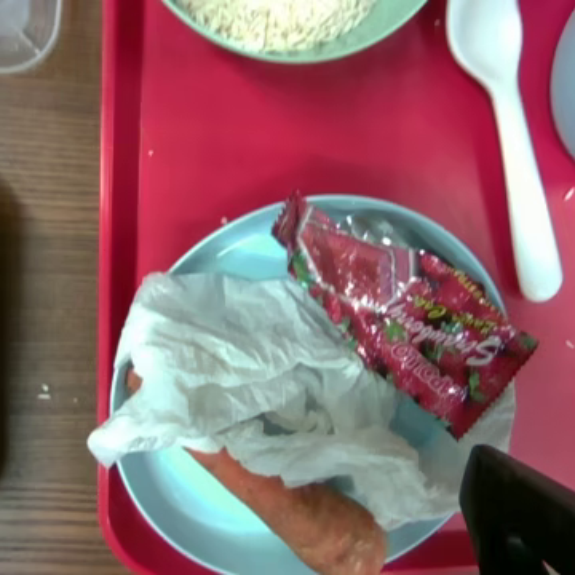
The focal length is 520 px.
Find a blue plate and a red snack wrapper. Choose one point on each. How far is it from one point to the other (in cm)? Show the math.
Blue plate: pixel (198, 516), depth ≈ 24.6 cm
Red snack wrapper: pixel (435, 337), depth ≈ 22.9 cm
Offset across the image ≈ 13.6 cm
Depth offset = 24.6 - 22.9 = 1.7 cm
Distance = √(offset across the image² + depth offset²) = √(13.6² + 1.7²) = 13.7 cm
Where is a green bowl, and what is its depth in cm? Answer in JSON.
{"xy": [382, 24], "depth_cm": 17.9}
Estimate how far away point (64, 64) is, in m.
0.206
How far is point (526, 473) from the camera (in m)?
0.079
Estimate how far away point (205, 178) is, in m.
0.220
